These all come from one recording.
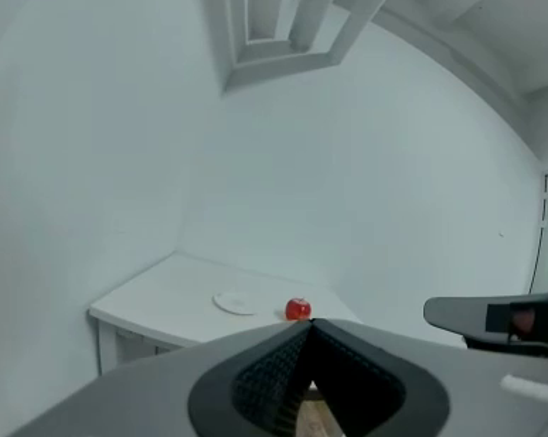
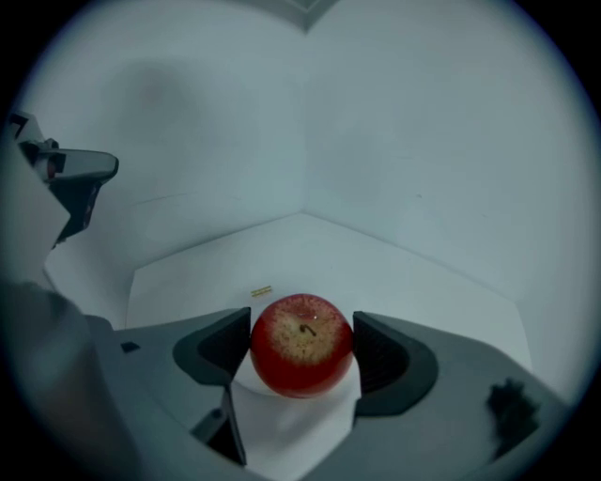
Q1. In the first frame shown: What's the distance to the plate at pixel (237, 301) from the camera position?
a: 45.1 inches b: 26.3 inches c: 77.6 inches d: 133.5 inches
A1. b: 26.3 inches

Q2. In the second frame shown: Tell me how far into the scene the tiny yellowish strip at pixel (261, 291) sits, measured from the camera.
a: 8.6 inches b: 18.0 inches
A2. a: 8.6 inches

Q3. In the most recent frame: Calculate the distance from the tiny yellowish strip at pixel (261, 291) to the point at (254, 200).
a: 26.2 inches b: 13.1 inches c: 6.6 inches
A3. b: 13.1 inches

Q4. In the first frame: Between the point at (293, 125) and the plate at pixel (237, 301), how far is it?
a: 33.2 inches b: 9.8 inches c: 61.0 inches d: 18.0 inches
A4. a: 33.2 inches

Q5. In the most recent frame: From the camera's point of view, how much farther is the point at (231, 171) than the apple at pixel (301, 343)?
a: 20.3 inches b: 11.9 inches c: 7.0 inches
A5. b: 11.9 inches

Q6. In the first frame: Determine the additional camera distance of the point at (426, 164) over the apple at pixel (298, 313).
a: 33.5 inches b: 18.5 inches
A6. b: 18.5 inches

